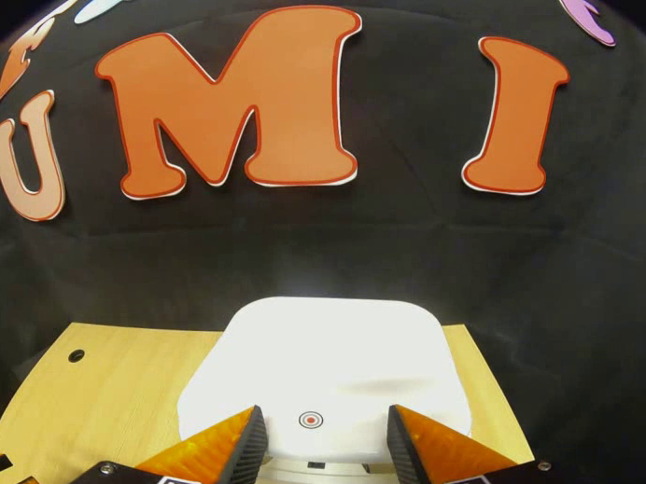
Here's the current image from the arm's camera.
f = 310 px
The depth at the lid located at column 322, row 365 is 20 cm.
In this image, the depth of pixel column 540, row 376 is roughly 50 cm.
The depth at pixel column 446, row 122 is 34 cm.
The distance between the lens and pixel column 398, row 307 is 29 cm.
The lid located at column 322, row 365 and pixel column 124, row 188 sit about 41 cm from each other.
The segment joining pixel column 442, row 464 and pixel column 540, row 376 has a length of 69 cm.
In terms of distance to the camera, between pixel column 447, row 235 and pixel column 442, row 464 the larger belongs to pixel column 447, row 235.
